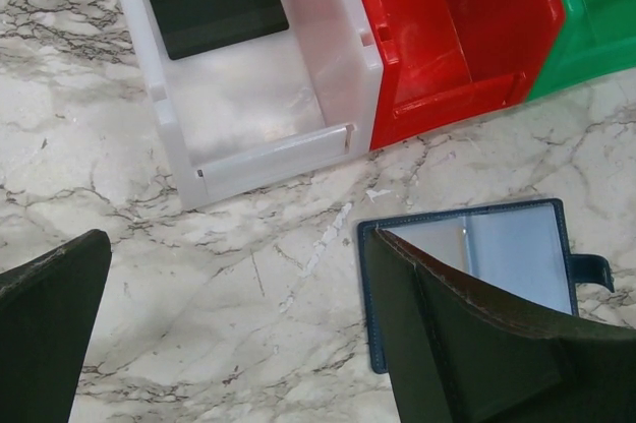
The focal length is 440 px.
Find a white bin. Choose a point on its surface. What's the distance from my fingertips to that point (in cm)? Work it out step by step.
Where the fingertips would meet: pixel (239, 240), depth: about 14.9 cm
White bin: pixel (264, 102), depth: about 29.7 cm
Ahead = object depth - fingertip depth = 29.7 - 14.9 = 14.8 cm
Right of the fingertips: about 0.9 cm
Down from the fingertips: about -7.4 cm
Distance = sqrt(ahead^2 + right^2 + down^2) = sqrt(14.8^2 + 0.9^2 + (-7.4)^2) = 16.6 cm
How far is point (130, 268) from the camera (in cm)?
27.6
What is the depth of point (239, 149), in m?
0.291
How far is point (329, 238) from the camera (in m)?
0.300
